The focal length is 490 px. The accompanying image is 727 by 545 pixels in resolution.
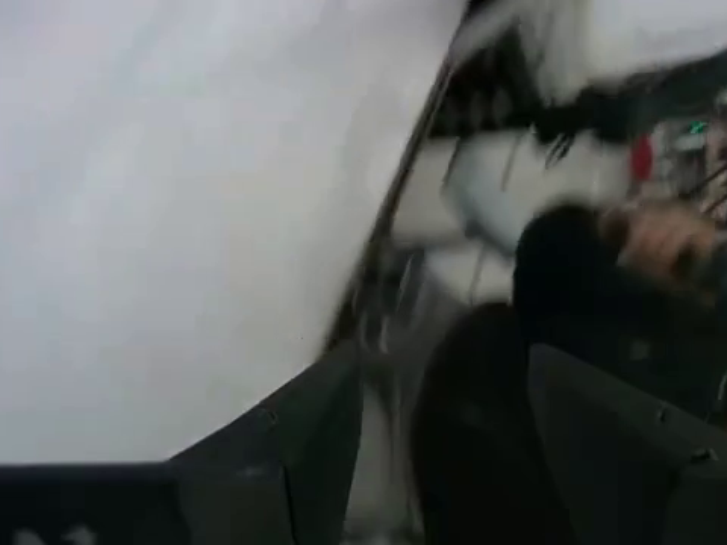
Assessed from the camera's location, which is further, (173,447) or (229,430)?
(173,447)

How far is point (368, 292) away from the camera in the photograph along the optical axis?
1.472 ft

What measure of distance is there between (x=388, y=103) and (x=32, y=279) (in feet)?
1.10

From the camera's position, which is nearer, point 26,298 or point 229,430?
point 229,430

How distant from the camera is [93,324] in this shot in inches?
10.52

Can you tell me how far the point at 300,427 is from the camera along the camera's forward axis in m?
0.07

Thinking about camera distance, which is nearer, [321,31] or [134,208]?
[134,208]

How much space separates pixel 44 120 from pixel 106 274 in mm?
81

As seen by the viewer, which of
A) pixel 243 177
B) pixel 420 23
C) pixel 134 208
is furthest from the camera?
pixel 420 23

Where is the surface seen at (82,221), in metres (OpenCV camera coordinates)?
(-0.144, -0.026, 0.264)

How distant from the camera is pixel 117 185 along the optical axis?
27.7cm

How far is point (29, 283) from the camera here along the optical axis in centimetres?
24.5

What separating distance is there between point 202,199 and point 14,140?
0.10m

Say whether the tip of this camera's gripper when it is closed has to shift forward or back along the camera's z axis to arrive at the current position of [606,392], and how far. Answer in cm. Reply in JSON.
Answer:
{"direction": "back", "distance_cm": 3.2}

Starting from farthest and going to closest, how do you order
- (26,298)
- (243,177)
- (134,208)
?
(243,177) > (134,208) > (26,298)

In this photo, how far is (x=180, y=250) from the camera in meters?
0.31

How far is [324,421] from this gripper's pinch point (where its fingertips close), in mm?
44

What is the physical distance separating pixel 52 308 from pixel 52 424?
0.188 ft

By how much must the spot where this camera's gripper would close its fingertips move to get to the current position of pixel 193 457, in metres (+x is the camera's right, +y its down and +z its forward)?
(-0.040, 0.003, -0.047)

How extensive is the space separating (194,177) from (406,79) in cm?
27.4

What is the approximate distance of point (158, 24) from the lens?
0.964 ft

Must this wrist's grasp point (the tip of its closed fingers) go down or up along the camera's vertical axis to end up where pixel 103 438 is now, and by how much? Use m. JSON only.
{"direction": "down", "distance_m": 0.068}

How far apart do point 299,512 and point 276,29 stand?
1.208 feet

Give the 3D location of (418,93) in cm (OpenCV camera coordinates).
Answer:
(5.9, -19.0, 51.7)

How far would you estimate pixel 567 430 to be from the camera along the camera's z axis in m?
0.08

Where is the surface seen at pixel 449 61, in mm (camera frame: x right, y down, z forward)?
(100, -245, 563)

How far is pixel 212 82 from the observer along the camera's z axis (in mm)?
322
